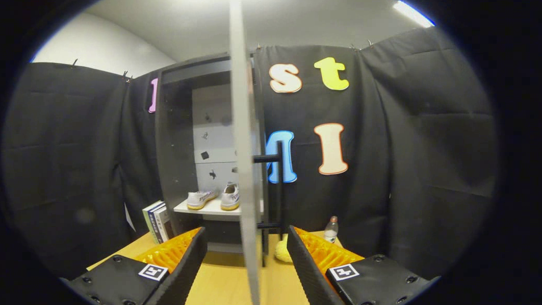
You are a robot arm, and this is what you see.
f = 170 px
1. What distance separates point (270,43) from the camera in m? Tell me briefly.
From the lens, point (270,43) is about 0.883m away.
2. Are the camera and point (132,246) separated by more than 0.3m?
Yes
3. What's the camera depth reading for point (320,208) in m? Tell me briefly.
The depth of point (320,208) is 0.854m.
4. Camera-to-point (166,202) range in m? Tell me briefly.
Measured from the camera, point (166,202) is 0.506m away.
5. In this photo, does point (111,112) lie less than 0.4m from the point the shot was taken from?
No
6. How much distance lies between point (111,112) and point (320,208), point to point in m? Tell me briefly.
The distance from point (111,112) to point (320,208) is 1.470m.
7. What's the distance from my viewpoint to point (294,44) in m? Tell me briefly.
The camera depth at point (294,44) is 0.873m.
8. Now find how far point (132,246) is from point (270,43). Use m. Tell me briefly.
The distance from point (270,43) to point (132,246) is 1.607m.
